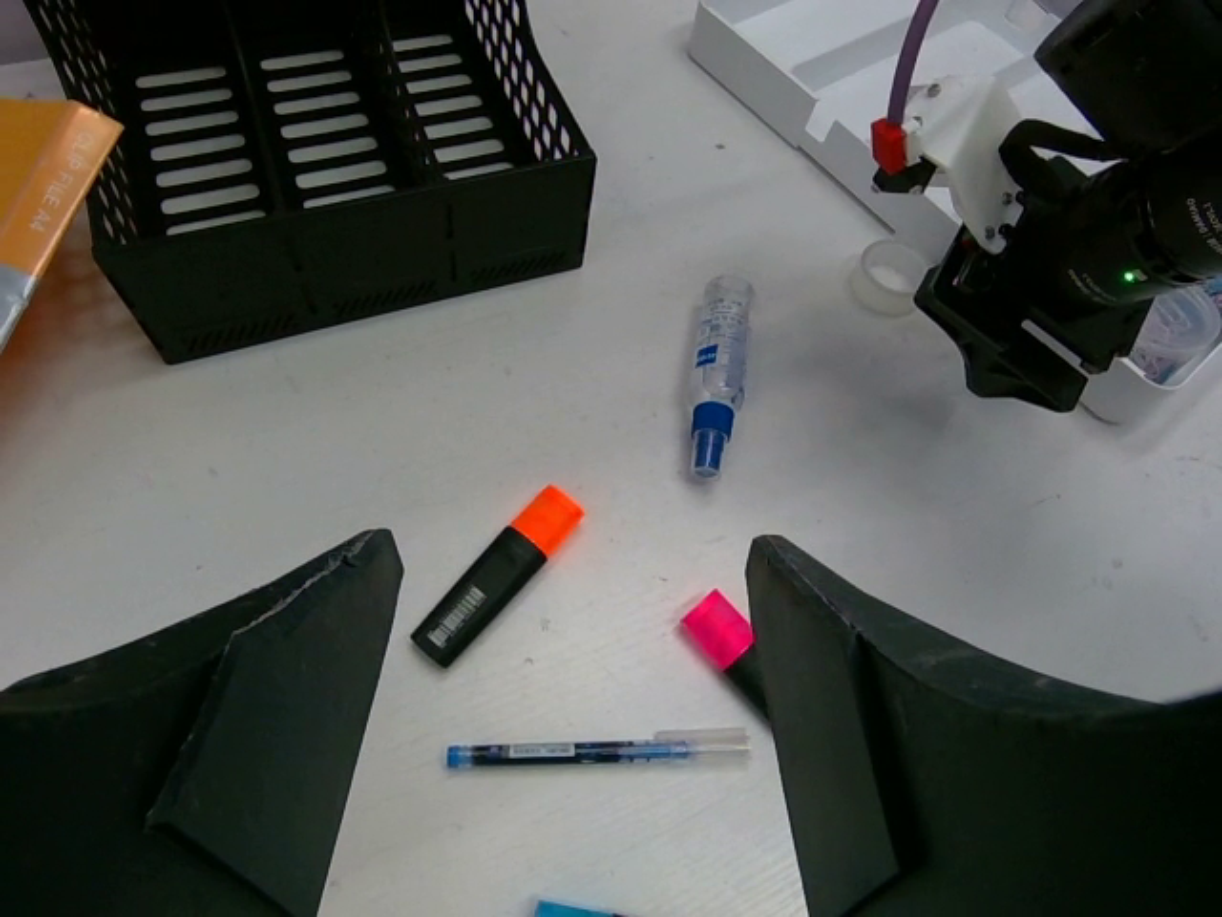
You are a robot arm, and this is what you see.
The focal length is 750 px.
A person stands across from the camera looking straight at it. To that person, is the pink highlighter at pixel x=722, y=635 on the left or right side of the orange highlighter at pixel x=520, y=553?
left

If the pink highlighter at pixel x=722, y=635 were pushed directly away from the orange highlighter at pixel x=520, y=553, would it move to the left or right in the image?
right

